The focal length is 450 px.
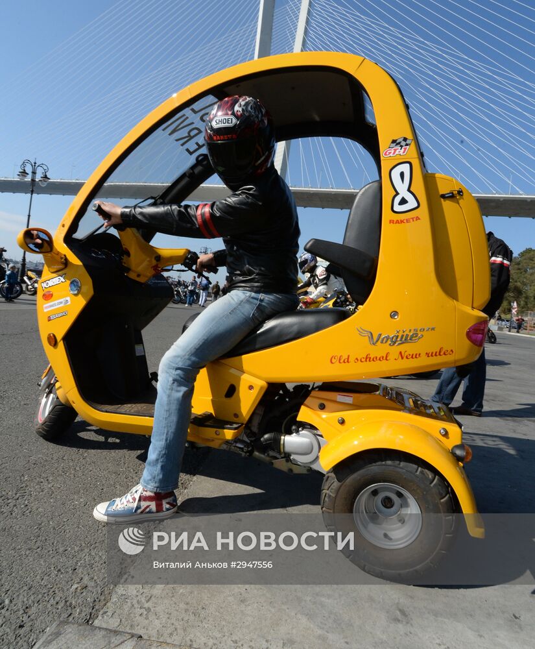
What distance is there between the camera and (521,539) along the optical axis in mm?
2303

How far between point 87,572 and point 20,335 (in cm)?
645

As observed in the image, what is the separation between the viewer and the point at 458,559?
2.09 m

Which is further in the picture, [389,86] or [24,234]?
[24,234]

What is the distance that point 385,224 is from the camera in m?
1.98

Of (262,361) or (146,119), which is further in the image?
(146,119)

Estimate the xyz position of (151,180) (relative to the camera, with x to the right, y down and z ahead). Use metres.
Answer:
(-0.76, -0.94, 2.96)

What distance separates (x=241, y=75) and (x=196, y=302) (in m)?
30.2

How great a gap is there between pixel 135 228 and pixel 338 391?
1595 millimetres

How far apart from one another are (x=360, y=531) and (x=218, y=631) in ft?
2.30

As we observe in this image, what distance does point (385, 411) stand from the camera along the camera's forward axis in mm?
2041

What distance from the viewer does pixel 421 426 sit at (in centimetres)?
200

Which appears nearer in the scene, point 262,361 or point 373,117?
point 262,361

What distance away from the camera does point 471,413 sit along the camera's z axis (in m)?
4.81

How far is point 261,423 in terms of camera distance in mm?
2330

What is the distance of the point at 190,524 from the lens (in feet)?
7.24

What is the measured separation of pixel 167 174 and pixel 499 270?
3355 millimetres

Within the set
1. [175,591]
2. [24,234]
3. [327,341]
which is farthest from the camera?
[24,234]

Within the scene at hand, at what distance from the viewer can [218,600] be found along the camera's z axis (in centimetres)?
170

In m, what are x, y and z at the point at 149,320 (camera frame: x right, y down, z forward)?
(-0.91, -0.03, 3.48)

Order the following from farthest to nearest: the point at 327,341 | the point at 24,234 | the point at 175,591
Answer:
1. the point at 24,234
2. the point at 327,341
3. the point at 175,591

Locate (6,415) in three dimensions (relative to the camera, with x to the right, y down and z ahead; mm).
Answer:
(-2045, 708, 3543)

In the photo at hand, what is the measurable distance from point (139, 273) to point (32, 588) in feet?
5.93
